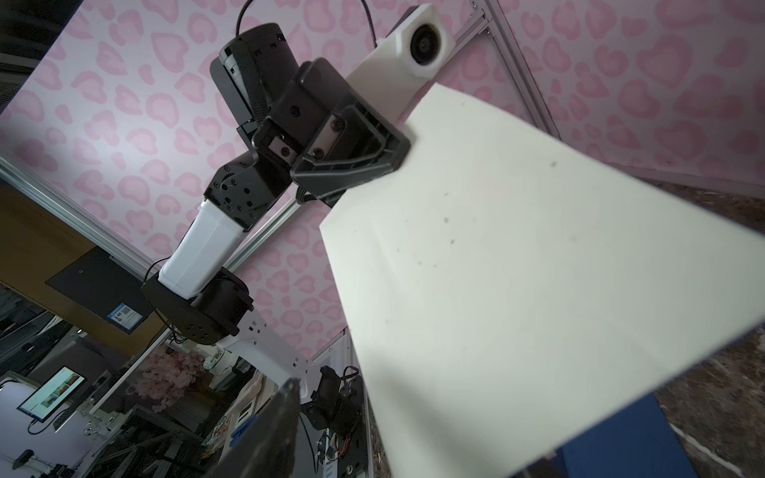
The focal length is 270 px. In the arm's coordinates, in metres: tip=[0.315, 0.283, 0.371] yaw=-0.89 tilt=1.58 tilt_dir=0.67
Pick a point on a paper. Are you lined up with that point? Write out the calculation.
Paper: at (538, 286)
Going straight down, the gripper lands at: (381, 392)
Error right in the picture ~ 0.060 m
Error up in the picture ~ -0.014 m (as if seen from straight overhead; perspective puts the point's pixel above the landing spot)
Picture right, in the arm's axes = (cos(yaw), sin(yaw)) = (cos(-0.89), sin(-0.89)) = (0.629, -0.777)
Picture up, in the arm's axes = (-sin(yaw), cos(yaw)) = (0.777, 0.629)
Move = error right * picture right + error up * picture up = 0.060 * (0.629, -0.777) + (-0.014) * (0.777, 0.629) = (0.027, -0.055) m
New position = tip + move = (0.315, 0.283) + (0.027, -0.055) = (0.342, 0.228) m
Distance to move = sqrt(0.027**2 + (-0.055)**2) = 0.061 m
Lined up (within 0.02 m)? 0.061 >= 0.02, so no
